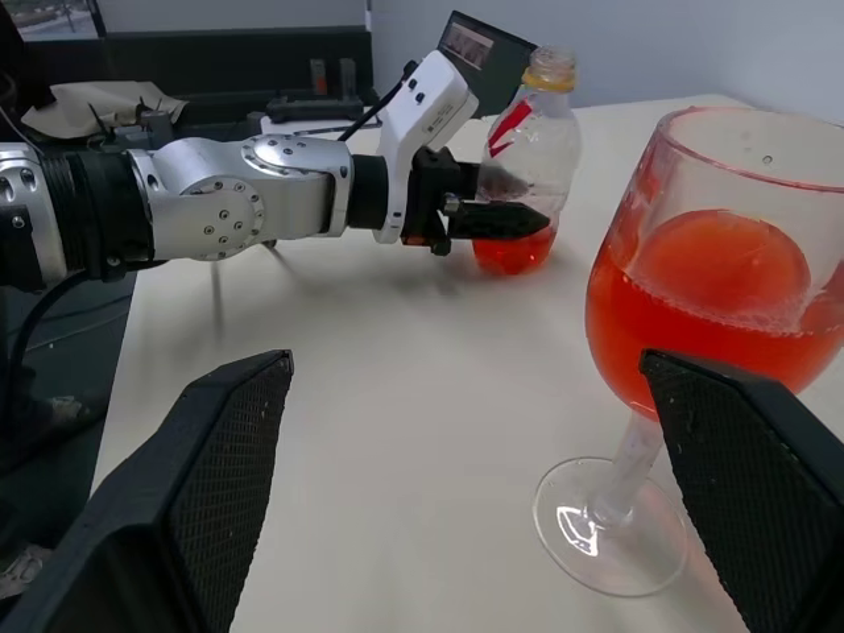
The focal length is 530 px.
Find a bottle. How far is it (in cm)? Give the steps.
Pixel: (532, 152)
Opposite edges: (495, 273), (563, 51)
Size in the image = sqrt((563 - 495)^2 + (273 - 51)^2) = 232 px
True size: about 15.5 cm
Distance from the camera = focal length * true size / size in the image = 530 * 15.5 / 232 = 35.4 cm
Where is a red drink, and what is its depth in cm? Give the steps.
Pixel: (714, 286)
Opposite edges: (587, 328), (806, 291)
Size in the image = sqrt((806 - 587)^2 + (328 - 291)^2) = 222 px
True size: about 6.4 cm
Distance from the camera = focal length * true size / size in the image = 530 * 6.4 / 222 = 15.3 cm
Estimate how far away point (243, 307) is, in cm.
37.8
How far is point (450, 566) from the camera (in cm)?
23.4
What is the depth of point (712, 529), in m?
0.079
